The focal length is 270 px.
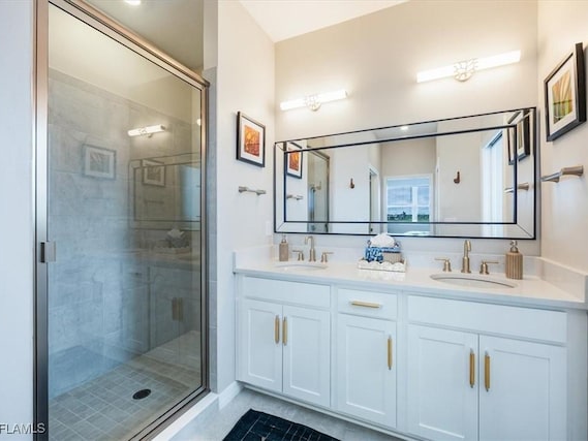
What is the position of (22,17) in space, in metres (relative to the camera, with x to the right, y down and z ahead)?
(-0.94, -0.71, 0.99)

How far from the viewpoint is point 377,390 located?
56.6 inches

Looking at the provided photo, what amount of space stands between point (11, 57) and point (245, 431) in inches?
76.9

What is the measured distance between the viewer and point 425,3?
1.86 metres

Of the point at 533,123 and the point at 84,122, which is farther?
the point at 84,122

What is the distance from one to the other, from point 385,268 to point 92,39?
2240 mm

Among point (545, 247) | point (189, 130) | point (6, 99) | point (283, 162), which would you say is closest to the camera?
point (6, 99)

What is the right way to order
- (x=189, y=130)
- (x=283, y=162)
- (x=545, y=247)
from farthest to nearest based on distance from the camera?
(x=283, y=162)
(x=189, y=130)
(x=545, y=247)

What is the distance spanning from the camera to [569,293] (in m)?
1.14

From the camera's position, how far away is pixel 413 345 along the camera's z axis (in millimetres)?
1354

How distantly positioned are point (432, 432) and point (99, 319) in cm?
230

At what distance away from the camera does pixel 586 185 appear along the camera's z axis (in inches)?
41.8

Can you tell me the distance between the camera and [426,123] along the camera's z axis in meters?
1.86

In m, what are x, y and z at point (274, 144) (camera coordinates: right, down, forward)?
(-0.16, -0.67, 2.38)

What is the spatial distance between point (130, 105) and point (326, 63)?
1581mm

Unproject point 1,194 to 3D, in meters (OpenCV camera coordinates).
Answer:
(-0.95, -0.08, 0.93)

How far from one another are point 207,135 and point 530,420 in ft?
7.28

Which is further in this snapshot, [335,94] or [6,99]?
[335,94]

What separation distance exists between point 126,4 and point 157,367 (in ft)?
8.66

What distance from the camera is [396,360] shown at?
1391mm

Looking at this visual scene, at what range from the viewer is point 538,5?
157 cm

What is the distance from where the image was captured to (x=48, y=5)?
1.06 m
